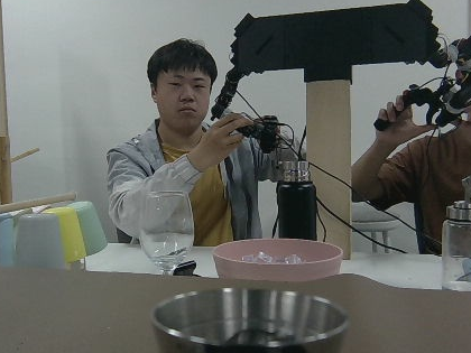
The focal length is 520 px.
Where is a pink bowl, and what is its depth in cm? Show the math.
Pixel: (307, 269)
Opposite edges: (214, 259), (341, 259)
Size in pixels = 341 − 214 = 127 px
Physical size ≈ 18.0 cm
Depth = focal length × physical size ÷ size in pixels = 520 × 18.0 ÷ 127 = 73.7 cm
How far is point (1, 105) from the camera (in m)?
2.123
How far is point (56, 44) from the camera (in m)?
2.724
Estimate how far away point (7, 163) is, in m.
1.095
